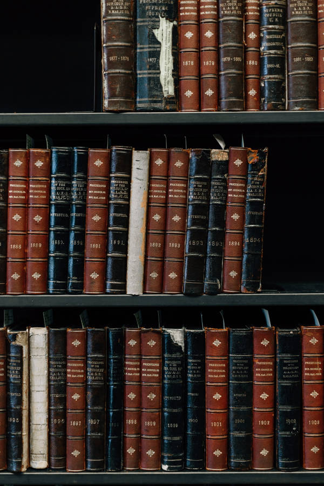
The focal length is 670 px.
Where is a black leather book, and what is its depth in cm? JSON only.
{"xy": [197, 221], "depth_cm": 150.3}
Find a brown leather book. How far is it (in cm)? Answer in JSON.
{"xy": [235, 219], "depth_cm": 150.5}
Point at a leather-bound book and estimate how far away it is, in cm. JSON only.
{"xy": [118, 218], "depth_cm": 150.3}
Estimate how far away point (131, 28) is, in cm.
148.4
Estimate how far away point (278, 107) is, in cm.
149.5
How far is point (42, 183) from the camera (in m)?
1.498
